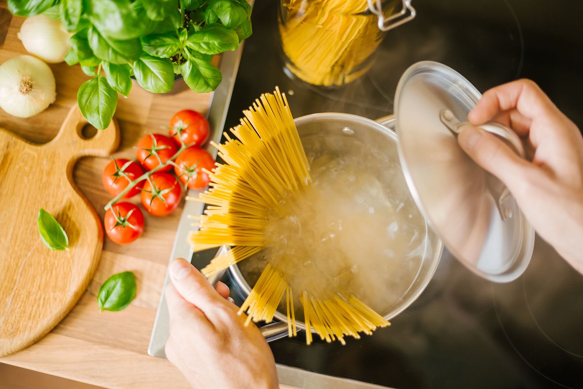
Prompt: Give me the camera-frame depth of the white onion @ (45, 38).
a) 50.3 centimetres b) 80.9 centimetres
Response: a) 50.3 centimetres

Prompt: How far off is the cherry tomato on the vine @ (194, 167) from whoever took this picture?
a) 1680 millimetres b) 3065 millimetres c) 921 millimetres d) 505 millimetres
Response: d) 505 millimetres

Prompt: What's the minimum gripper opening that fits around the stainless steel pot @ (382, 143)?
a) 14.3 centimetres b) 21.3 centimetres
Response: b) 21.3 centimetres

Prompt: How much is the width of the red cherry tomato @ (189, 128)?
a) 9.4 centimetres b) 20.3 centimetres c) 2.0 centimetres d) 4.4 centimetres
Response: d) 4.4 centimetres

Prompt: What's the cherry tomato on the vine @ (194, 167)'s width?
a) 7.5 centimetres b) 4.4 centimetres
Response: b) 4.4 centimetres

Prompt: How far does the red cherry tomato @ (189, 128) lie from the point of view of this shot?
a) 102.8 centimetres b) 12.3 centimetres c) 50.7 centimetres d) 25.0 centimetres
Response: c) 50.7 centimetres

